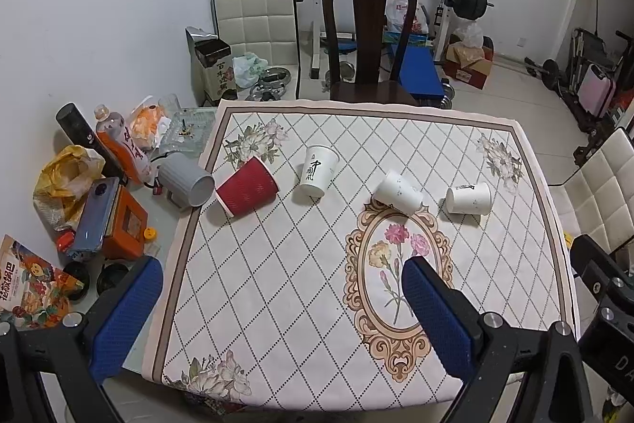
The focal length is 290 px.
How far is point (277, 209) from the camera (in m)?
0.597
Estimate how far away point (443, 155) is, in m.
0.638
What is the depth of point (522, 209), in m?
0.519
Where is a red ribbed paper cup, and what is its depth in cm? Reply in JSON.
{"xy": [253, 185], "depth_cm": 56.1}
